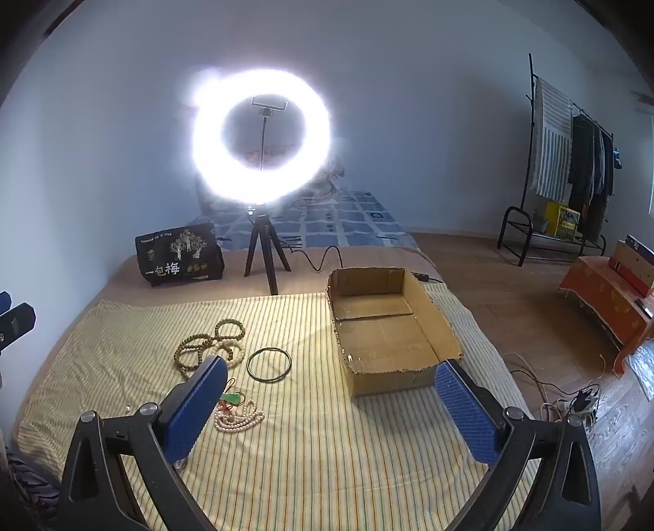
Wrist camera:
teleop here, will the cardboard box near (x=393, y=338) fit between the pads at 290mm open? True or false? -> True.
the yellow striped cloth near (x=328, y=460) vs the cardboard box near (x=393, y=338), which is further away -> cardboard box
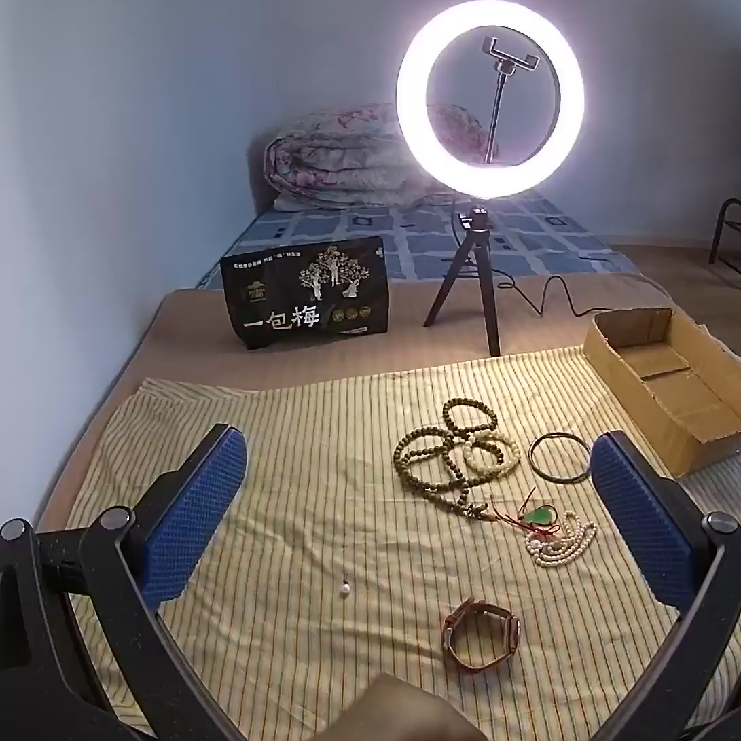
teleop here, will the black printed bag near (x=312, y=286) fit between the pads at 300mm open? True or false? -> True.
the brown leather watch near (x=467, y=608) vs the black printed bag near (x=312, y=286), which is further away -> black printed bag
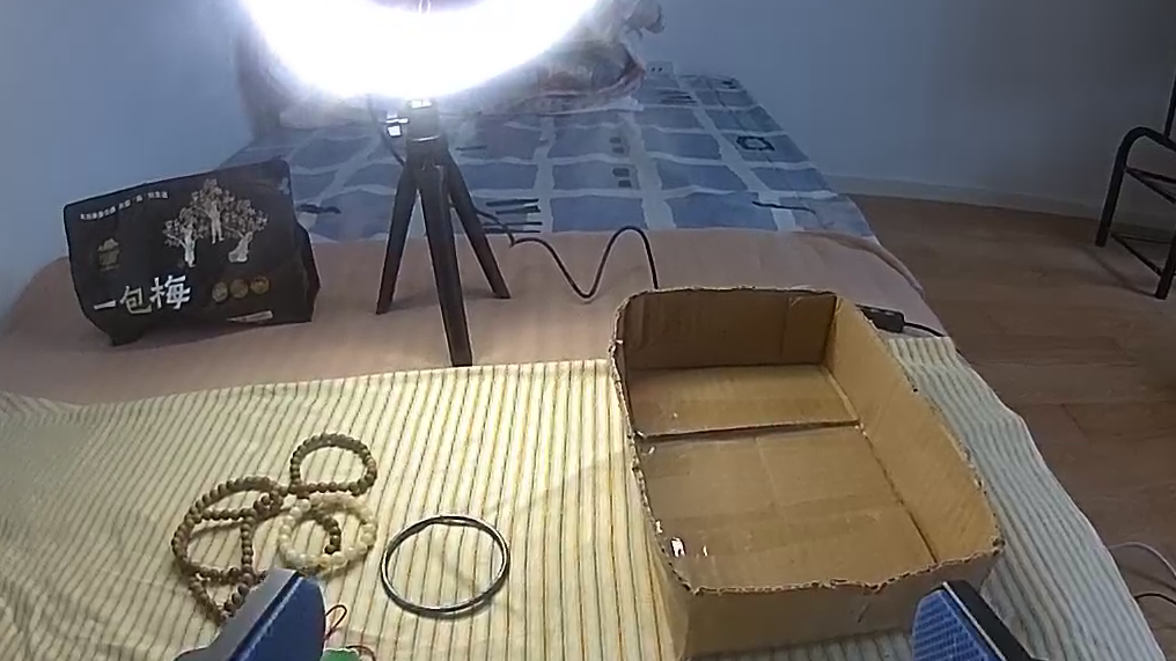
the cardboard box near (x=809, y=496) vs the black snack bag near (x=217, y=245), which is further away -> black snack bag
